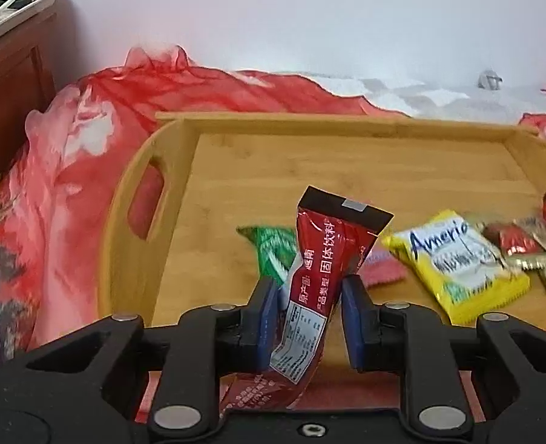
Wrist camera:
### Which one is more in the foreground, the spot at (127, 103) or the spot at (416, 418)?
That would be the spot at (416, 418).

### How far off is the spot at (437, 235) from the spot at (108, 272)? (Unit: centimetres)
~20.5 centimetres

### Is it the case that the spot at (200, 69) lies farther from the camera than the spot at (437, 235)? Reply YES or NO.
YES

